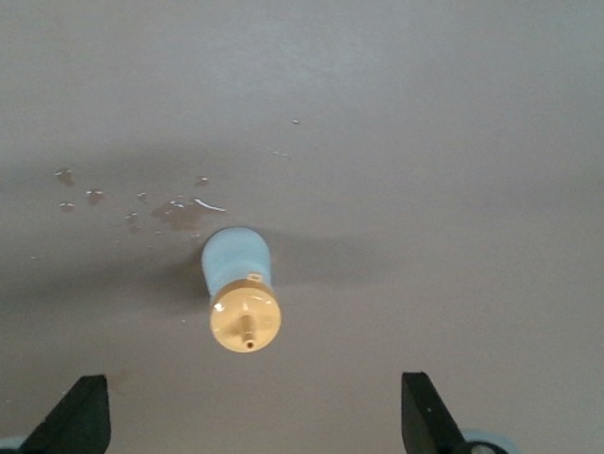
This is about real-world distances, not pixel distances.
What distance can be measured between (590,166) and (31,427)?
69.2 cm

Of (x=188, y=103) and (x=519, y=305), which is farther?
(x=519, y=305)

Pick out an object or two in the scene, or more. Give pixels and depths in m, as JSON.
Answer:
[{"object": "bottle", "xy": [242, 290], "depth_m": 0.376}]

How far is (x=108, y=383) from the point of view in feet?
1.77

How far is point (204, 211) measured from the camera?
515mm

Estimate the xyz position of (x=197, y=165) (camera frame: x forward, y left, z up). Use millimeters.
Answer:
(502, 107, 63)

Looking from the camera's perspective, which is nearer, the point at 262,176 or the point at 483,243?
the point at 262,176

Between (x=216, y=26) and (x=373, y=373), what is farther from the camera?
(x=373, y=373)

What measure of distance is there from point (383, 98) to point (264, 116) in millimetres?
128

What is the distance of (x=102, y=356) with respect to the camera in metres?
0.53

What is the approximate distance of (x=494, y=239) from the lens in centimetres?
58.3

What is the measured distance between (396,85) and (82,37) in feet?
1.03

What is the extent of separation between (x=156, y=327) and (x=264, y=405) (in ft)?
0.51

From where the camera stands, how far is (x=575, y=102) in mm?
560

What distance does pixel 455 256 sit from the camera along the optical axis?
1.899ft

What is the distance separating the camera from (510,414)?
0.65 meters

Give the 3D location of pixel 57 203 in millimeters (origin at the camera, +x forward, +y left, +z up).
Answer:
(486, 244, 23)

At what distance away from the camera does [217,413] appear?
0.57 meters
